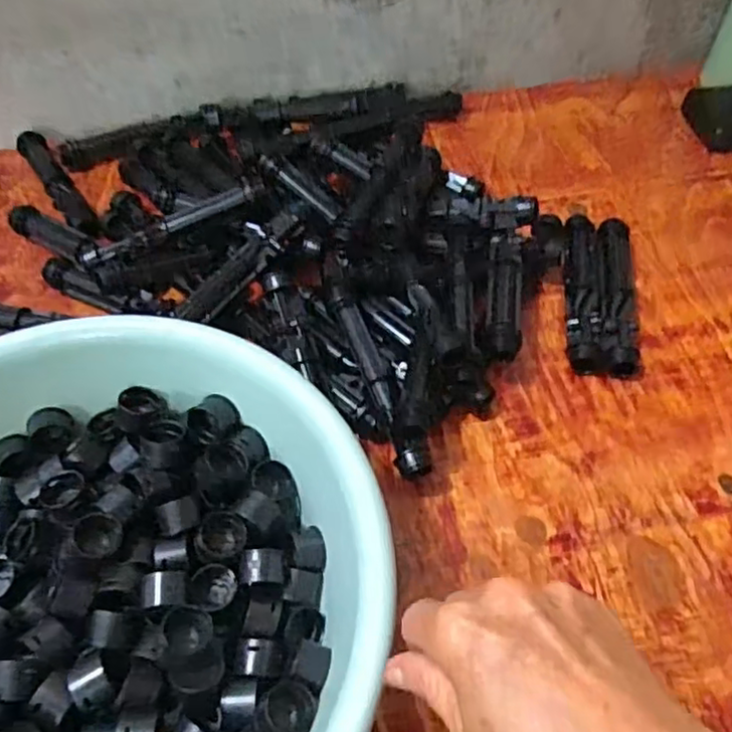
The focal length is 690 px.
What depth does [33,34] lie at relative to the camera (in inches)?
22.80

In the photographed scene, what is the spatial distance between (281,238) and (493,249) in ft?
0.524

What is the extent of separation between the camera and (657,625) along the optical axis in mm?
397

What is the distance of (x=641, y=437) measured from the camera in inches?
18.33

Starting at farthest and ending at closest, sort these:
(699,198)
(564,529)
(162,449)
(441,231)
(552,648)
1. (699,198)
2. (441,231)
3. (564,529)
4. (162,449)
5. (552,648)

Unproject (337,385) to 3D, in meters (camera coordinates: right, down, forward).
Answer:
(-0.019, 0.013, 0.466)

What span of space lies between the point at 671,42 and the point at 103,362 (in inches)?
25.35

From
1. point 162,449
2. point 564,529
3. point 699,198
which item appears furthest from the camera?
point 699,198

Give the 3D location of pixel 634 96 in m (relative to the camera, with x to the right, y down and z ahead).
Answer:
(0.278, -0.279, 0.709)

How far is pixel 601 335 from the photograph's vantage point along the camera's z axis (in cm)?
49.6

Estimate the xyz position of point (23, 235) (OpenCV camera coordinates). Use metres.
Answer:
(-0.283, -0.108, 0.568)

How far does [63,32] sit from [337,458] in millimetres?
470

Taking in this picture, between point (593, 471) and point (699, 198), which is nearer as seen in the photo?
point (593, 471)

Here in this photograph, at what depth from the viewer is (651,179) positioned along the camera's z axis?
24.43 inches

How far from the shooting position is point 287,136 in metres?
0.620

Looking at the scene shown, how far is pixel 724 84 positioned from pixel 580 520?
0.523 m

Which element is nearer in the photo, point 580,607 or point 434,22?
point 580,607

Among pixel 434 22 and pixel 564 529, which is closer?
pixel 564 529

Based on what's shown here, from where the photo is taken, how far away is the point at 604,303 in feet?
1.680

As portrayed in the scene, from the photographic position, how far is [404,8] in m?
0.625

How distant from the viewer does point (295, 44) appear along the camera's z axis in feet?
2.059

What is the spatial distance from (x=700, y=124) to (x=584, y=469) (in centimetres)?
42.8

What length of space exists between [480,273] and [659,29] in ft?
1.306
